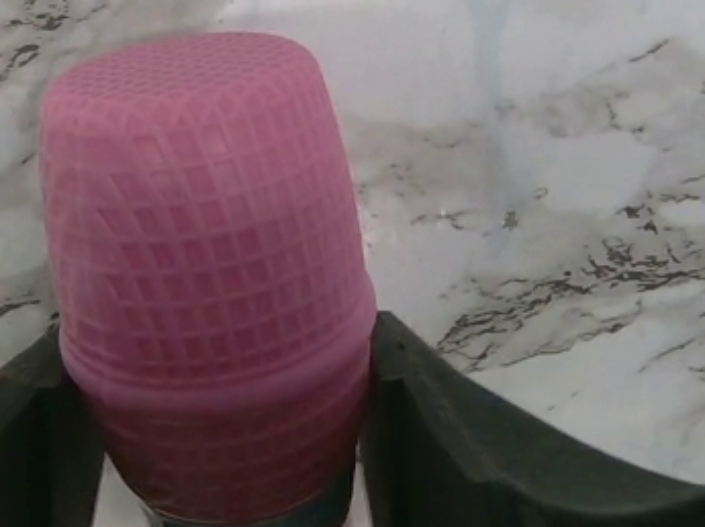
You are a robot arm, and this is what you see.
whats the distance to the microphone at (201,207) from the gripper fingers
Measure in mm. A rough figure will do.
53 millimetres

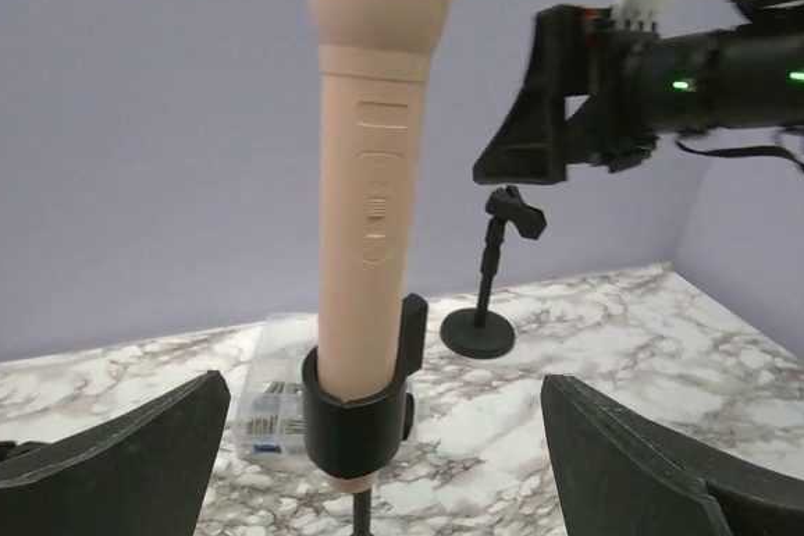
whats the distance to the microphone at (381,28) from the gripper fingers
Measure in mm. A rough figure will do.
105 millimetres

